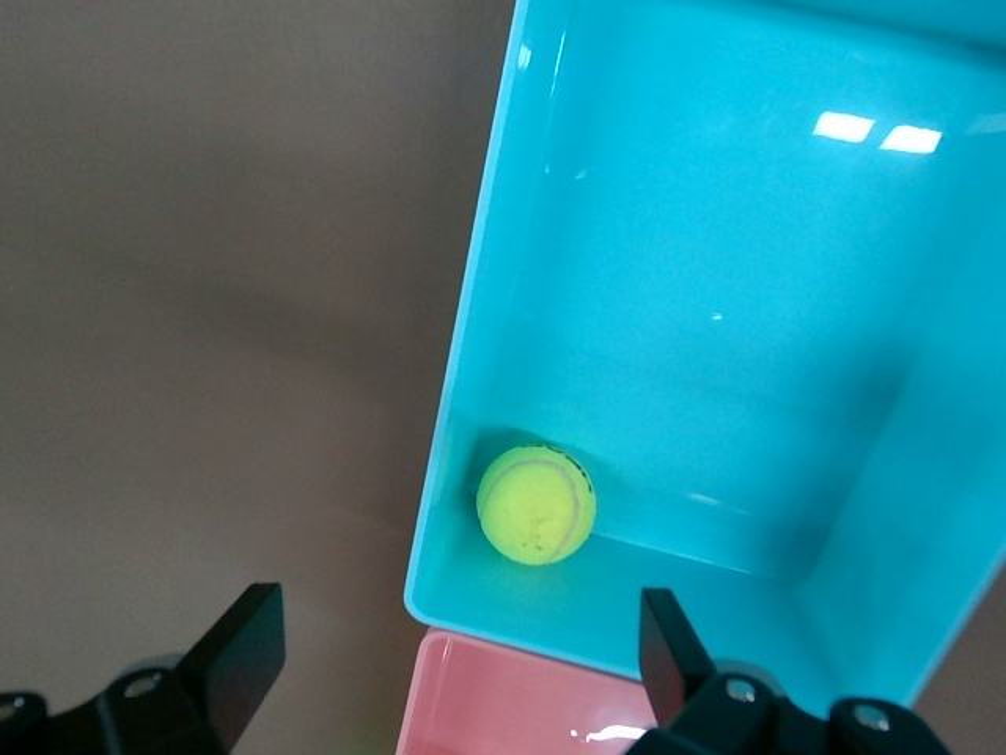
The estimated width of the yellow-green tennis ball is 6.2 cm.
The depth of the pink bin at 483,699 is 43.4 cm.
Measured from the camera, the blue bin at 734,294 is 31.0 cm away.
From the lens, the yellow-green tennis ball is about 30.9 cm away.
